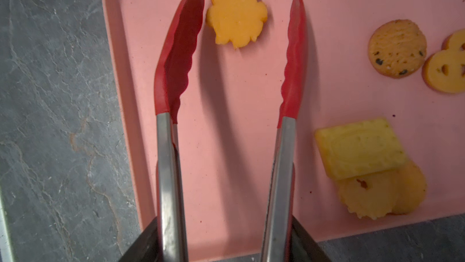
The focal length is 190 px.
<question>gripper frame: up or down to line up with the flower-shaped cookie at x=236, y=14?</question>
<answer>up</answer>
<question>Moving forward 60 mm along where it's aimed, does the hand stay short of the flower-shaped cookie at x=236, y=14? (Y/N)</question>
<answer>Y</answer>
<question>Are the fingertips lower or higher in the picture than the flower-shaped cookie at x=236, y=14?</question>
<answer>lower</answer>
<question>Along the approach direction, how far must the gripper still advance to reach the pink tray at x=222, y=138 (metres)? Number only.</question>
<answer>0.069</answer>
